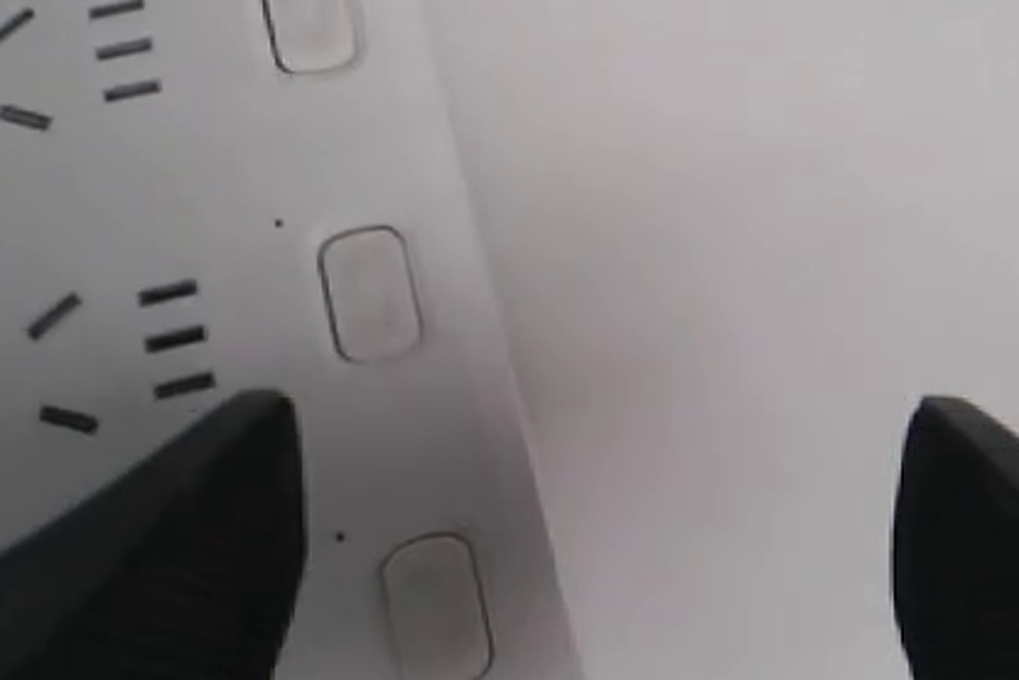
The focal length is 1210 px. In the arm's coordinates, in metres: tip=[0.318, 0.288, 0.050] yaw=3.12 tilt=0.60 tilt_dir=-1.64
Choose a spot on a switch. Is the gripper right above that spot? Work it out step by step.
Switch: at (430, 612)
Spot straight below the gripper: (571, 528)
Gap right in the picture ≈ -0.018 m
Gap up in the picture ≈ -0.009 m
Picture right, in the arm's axes = (cos(yaw), sin(yaw)) = (cos(3.12), sin(3.12)) = (-1.000, 0.022)
Picture up, in the arm's axes = (-sin(yaw), cos(yaw)) = (-0.022, -1.000)
Move = gap right · picture right + gap up · picture up = -0.018 · (-1.000, 0.022) + (-0.009) · (-0.022, -1.000) = (0.018, 0.009) m
New position = tip + move = (0.318, 0.288) + (0.018, 0.009) = (0.336, 0.297) m
Length of the move = √(0.018² + 0.009²) = 0.02012 m
Lined up (within 0.02 m)? 0.02012 ≥ 0.02, so no
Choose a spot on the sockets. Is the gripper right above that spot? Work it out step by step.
Sockets: at (109, 354)
Spot straight below the gripper: (571, 528)
Gap right in the picture ≈ -0.060 m
Gap up in the picture ≈ 0.021 m
Picture right, in the arm's axes = (cos(yaw), sin(yaw)) = (cos(3.12), sin(3.12)) = (-1.000, 0.022)
Picture up, in the arm's axes = (-sin(yaw), cos(yaw)) = (-0.022, -1.000)
Move = gap right · picture right + gap up · picture up = -0.060 · (-1.000, 0.022) + 0.021 · (-0.022, -1.000) = (0.060, -0.022) m
New position = tip + move = (0.318, 0.288) + (0.060, -0.022) = (0.378, 0.266) m
Length of the move = √(0.060² + (-0.022)²) = 0.064 m
Lined up (within 0.02 m)? 0.064 ≥ 0.02, so no
